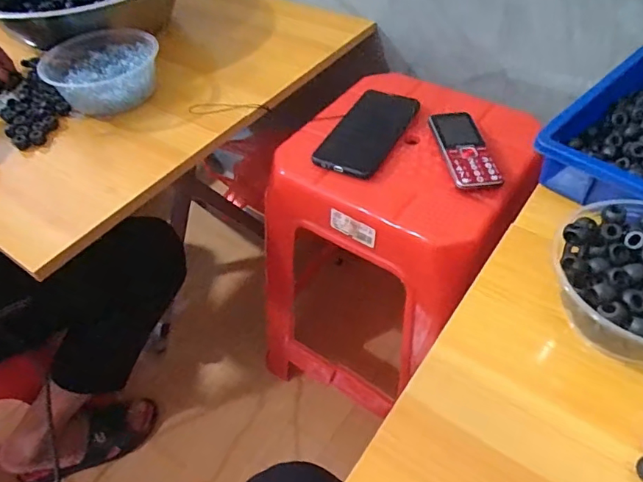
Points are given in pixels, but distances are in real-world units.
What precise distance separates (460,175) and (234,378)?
61.8cm

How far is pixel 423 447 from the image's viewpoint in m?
0.338

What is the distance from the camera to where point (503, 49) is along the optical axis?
67.6cm

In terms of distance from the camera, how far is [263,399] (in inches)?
36.64

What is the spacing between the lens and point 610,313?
1.096 ft

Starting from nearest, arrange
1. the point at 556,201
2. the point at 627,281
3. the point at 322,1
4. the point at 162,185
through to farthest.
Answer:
1. the point at 627,281
2. the point at 556,201
3. the point at 162,185
4. the point at 322,1

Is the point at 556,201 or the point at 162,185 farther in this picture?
the point at 162,185

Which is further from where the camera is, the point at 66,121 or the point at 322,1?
the point at 322,1

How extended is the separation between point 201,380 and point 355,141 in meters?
0.580

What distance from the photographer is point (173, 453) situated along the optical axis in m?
0.865

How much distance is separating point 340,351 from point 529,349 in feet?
2.406

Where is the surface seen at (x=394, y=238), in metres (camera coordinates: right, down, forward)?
(0.080, -0.003, 0.548)

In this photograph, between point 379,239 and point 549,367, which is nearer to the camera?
point 549,367

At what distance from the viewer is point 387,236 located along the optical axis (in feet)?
1.813

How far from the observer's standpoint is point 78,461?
0.838m

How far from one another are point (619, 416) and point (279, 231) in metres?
0.447

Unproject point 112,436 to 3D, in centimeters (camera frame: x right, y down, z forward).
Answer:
(-36.0, 33.6, 86.0)

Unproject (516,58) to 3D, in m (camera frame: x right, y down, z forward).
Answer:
(0.262, -0.245, 0.671)

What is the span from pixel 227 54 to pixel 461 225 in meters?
0.535

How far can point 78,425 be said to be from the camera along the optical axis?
2.692 feet

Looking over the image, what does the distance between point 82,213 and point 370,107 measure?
0.373 meters

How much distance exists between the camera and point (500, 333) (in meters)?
0.395

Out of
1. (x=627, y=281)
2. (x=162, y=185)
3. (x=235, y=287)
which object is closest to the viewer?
(x=627, y=281)
